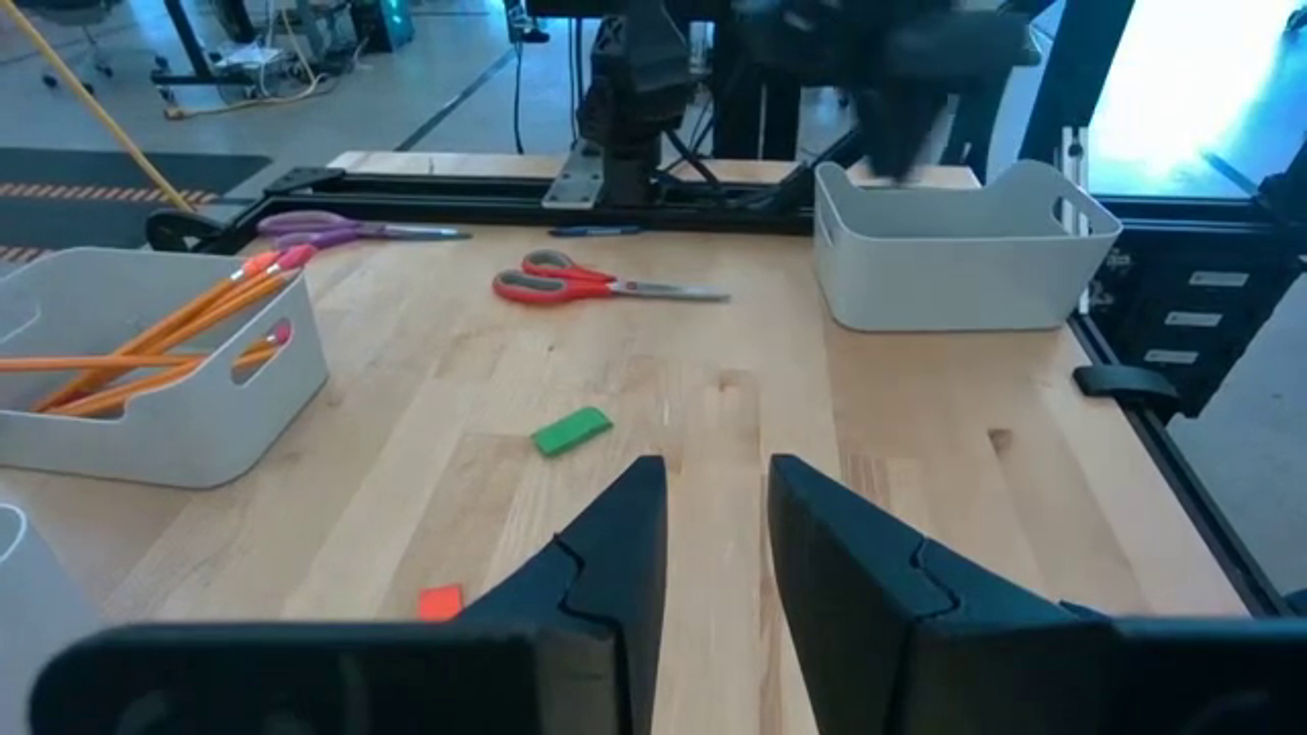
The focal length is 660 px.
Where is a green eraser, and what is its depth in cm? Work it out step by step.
Position in the image: (574, 429)
Endpoints: (537, 448), (604, 414)
Size in the image = sqrt((604 - 537)**2 + (448 - 414)**2) = 75 px
Actual size ~ 4.8 cm
Depth = focal length * actual size / size in the image = 660 * 4.8 / 75 = 42.2 cm
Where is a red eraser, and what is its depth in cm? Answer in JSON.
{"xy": [438, 599], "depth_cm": 32.5}
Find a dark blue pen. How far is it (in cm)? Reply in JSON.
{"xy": [583, 231], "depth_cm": 63.0}
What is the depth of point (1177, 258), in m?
0.583
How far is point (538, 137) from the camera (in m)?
3.174
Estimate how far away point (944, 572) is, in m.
0.067
